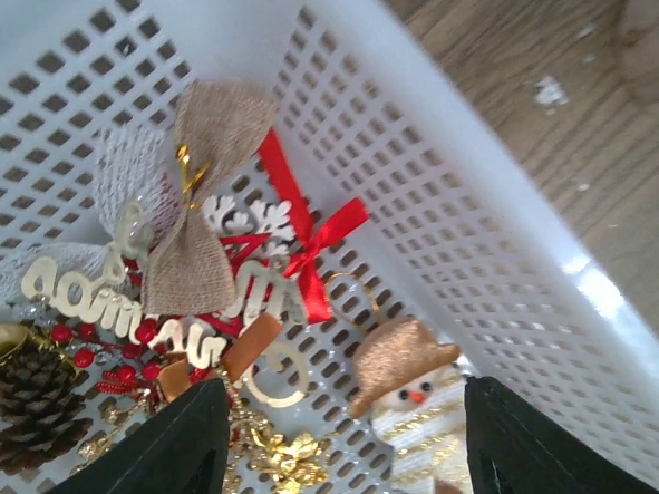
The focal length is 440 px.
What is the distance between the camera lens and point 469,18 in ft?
0.786

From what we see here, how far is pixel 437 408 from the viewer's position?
0.223 metres

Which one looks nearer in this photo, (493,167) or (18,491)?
(493,167)

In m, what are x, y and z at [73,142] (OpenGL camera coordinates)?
(-0.093, 0.038, -0.160)

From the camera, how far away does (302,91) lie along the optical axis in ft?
0.601

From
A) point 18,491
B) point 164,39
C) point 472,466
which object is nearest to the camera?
point 472,466

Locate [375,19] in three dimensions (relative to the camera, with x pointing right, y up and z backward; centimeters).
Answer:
(1.4, 6.9, -13.1)

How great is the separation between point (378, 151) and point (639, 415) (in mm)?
144

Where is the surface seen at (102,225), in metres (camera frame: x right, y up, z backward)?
(-0.106, 0.010, -0.206)

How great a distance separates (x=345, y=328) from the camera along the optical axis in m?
0.237

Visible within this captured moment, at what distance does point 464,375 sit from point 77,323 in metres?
0.197

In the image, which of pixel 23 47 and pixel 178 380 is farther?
pixel 178 380

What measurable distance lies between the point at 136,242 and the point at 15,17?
100 mm

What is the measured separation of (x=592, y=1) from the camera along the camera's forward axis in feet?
0.804

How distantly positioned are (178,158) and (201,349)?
93 millimetres

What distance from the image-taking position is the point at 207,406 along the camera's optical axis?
0.272 ft

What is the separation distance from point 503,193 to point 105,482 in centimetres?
12.6

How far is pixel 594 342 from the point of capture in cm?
15.1

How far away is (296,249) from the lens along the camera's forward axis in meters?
0.231

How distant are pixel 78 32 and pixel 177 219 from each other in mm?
88

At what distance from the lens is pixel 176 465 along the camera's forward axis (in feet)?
0.225

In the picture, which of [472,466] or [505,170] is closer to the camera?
[472,466]

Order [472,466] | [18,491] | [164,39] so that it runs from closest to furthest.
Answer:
[472,466], [164,39], [18,491]
